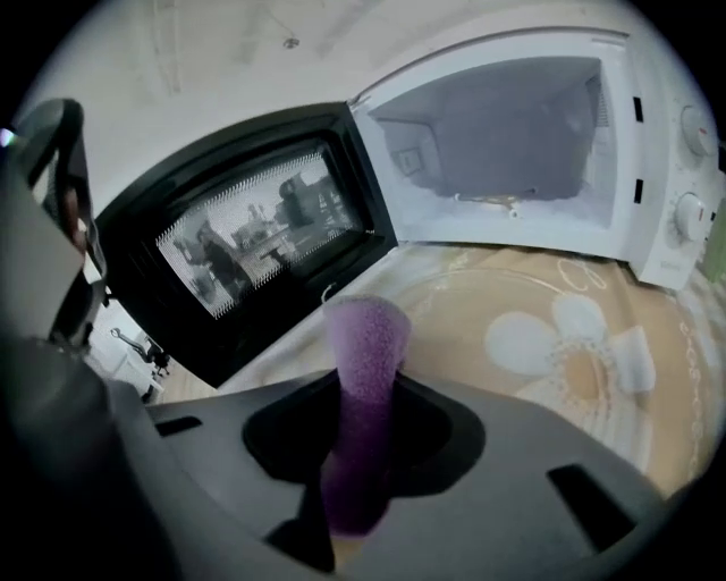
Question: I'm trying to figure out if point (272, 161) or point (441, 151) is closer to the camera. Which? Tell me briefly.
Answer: Point (272, 161), it seems.

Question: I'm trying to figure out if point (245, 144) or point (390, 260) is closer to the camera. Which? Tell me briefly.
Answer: Point (245, 144), it seems.

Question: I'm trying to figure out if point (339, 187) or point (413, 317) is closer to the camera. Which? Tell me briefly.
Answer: Point (413, 317), it seems.

